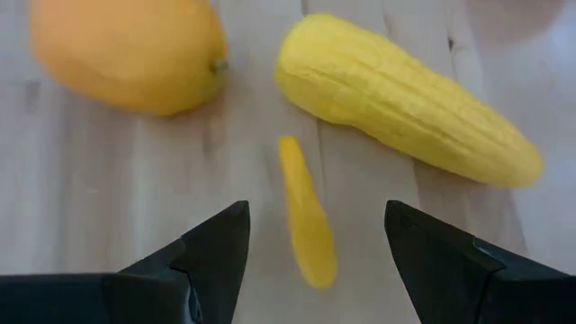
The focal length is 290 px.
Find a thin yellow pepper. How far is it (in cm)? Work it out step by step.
Location: (307, 213)
Opposite edges: (290, 136), (322, 288)
Size in the image = sqrt((322 - 290)^2 + (288 - 136)^2) = 155 px
Real size ≈ 6.7 cm
Depth = focal length * real size / size in the image = 290 * 6.7 / 155 = 12.5 cm
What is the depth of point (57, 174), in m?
0.134
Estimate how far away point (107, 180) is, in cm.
13.4
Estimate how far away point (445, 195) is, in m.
0.137
